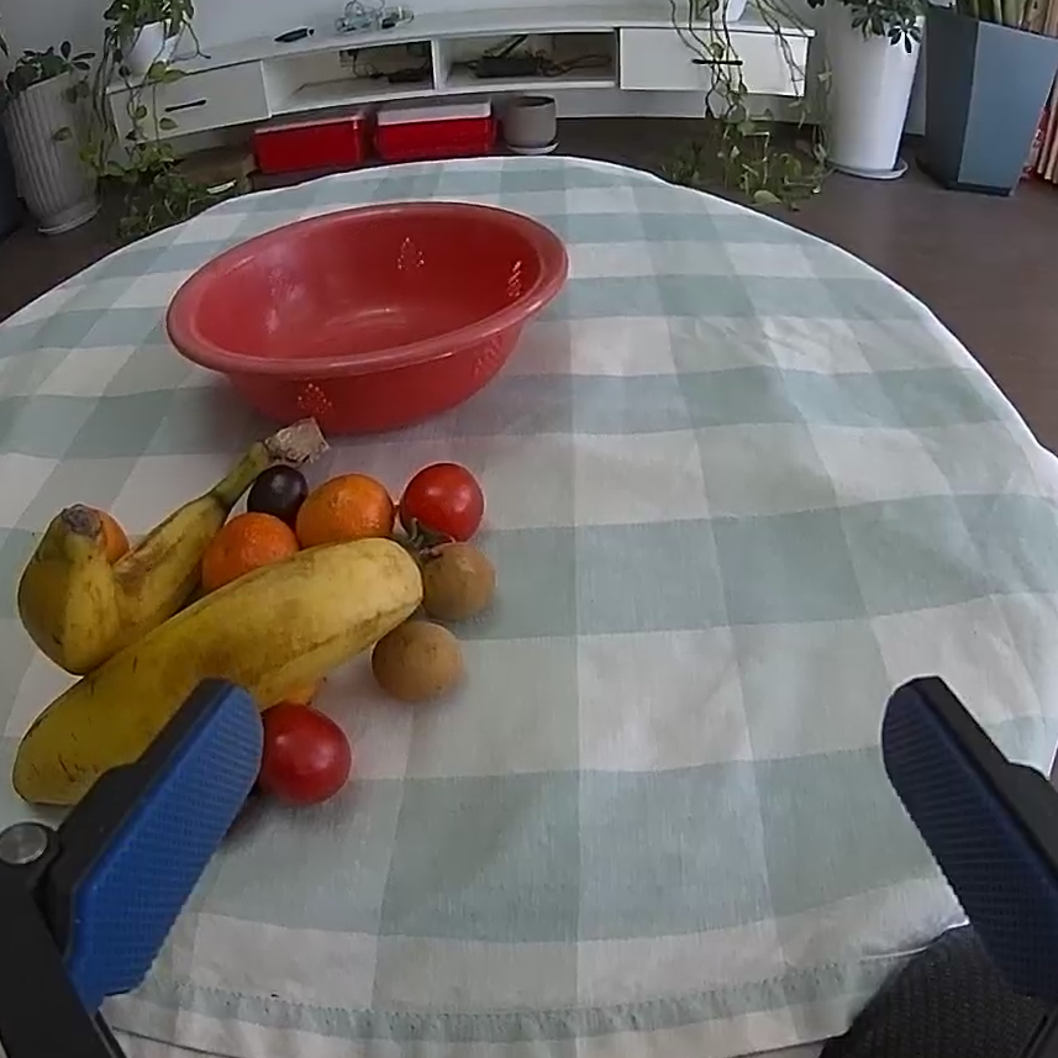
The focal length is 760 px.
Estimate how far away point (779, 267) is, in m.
0.441
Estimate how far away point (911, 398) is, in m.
0.333
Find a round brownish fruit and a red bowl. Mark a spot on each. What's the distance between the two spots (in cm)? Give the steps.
Round brownish fruit: at (419, 661), depth ≈ 21.0 cm
Red bowl: at (364, 316), depth ≈ 39.9 cm
Offset in the image plane ≈ 15.5 cm
Depth offset = 39.9 − 21.0 = 18.9 cm
Straight-line distance = √(offset in the image plane² + depth offset²) = √(15.5² + 18.9²) = 24.4 cm
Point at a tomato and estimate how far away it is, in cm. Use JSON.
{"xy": [309, 756], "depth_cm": 18.0}
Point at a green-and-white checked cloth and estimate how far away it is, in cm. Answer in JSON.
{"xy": [638, 856], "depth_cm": 17.8}
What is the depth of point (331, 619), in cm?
18.0
